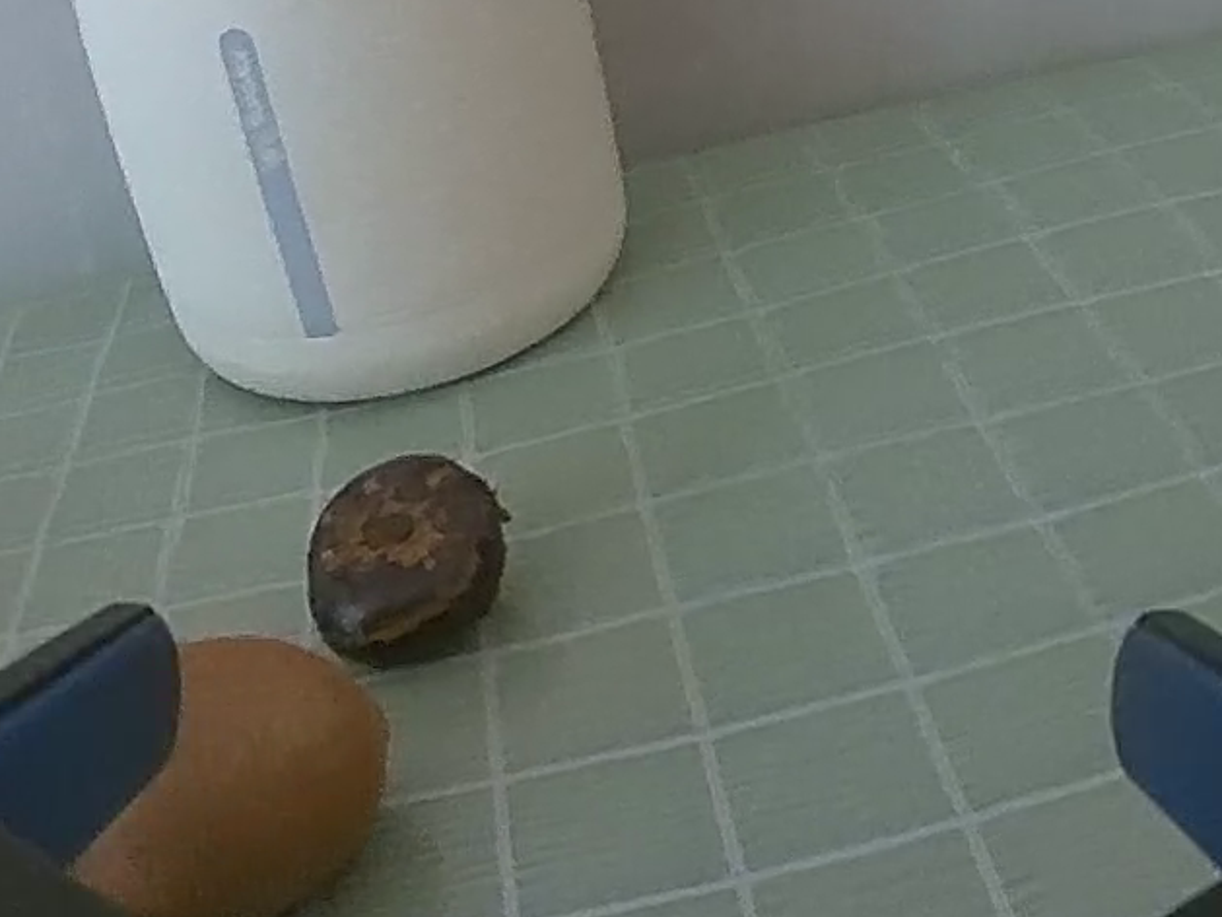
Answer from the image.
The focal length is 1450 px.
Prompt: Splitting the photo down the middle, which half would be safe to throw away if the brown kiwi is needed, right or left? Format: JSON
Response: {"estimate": "right"}

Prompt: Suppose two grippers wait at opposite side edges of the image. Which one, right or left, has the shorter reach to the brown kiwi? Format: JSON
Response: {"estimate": "left"}

